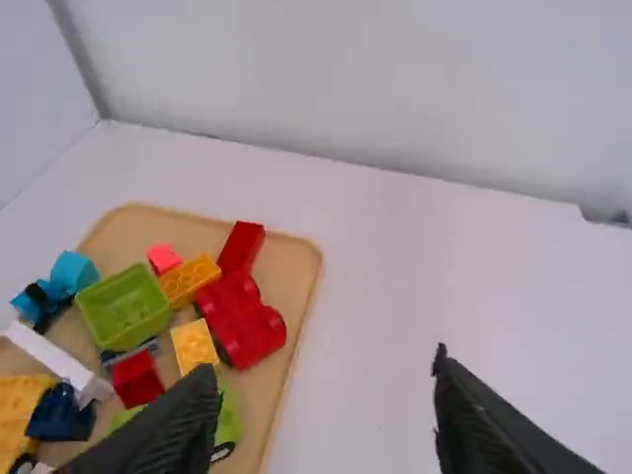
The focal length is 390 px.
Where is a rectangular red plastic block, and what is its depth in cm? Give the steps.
Location: (243, 247)
Edge pixels: (225, 242), (256, 256)
Apparent span = sqrt((256 - 225)^2 + (256 - 242)^2) = 34 px
Real span: about 3.6 cm
Depth = focal length * real span / apparent span = 390 * 3.6 / 34 = 41.3 cm
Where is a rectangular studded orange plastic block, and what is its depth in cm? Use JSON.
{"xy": [189, 282], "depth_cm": 38.3}
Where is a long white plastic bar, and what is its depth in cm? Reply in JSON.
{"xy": [48, 355], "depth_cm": 31.1}
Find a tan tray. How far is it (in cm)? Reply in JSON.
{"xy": [292, 272], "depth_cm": 42.4}
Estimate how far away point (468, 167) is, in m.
0.545
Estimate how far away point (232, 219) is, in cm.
47.6
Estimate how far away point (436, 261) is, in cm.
44.6
